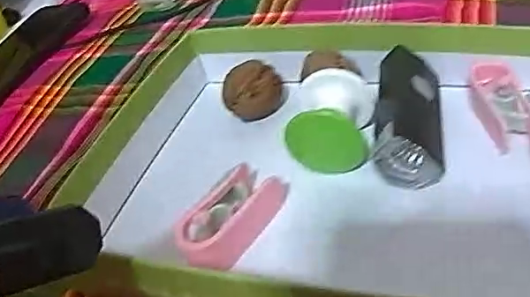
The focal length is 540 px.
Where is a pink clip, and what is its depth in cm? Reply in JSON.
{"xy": [225, 224], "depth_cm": 19.4}
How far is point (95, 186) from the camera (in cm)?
21.5
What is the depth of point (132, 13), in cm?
40.3
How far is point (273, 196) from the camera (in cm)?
21.2
